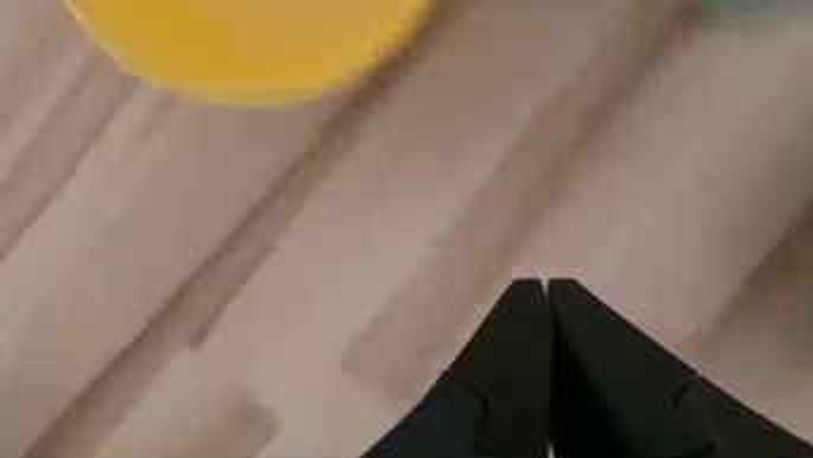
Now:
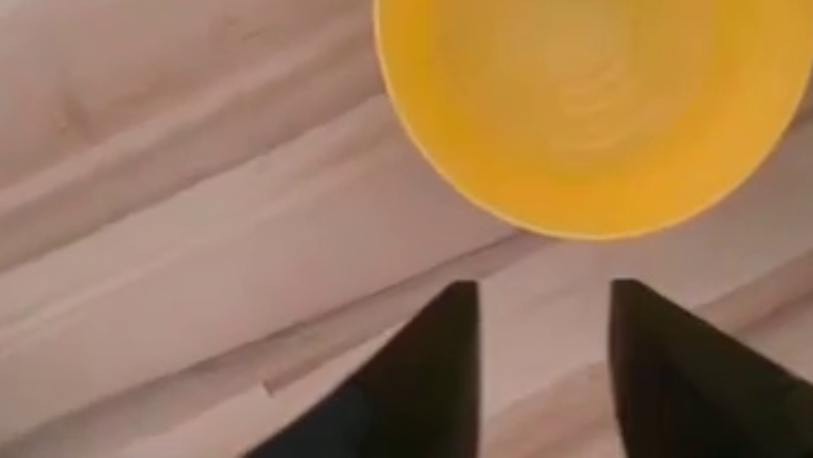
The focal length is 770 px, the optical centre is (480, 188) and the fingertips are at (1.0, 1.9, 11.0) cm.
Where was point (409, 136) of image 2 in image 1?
[188, 95]
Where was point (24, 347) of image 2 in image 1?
out of view
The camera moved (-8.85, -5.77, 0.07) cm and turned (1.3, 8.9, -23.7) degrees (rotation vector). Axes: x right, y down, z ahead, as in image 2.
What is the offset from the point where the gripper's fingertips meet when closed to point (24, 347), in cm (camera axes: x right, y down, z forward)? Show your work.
Match in image 1: out of view, so can't triangulate
Estimated depth ~ 24.0 cm
Right of the camera ~ -14.4 cm
Down from the camera ~ 5.0 cm
Offset = (right, down, depth) - fingertips = (-14.4, 5.0, 24.0) - (1.0, 1.9, 11.0) = (-15.4, 3.1, 13.0) cm
Would the fingertips close on that exact spot? no
